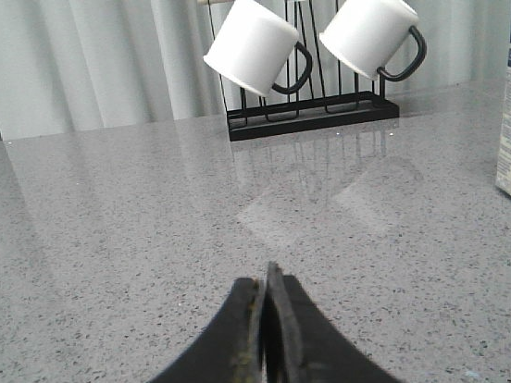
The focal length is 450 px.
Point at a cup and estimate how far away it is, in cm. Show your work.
Pixel: (255, 42)
Edges: (242, 87), (283, 19)
Apparent size = √((283 − 242)² + (87 − 19)²) = 79 px
Real size ≈ 8.8 cm
Depth = focal length × real size / apparent size = 450 × 8.8 / 79 = 50.1 cm
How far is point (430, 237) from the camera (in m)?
0.312
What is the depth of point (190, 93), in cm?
75.1
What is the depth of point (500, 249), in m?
0.287
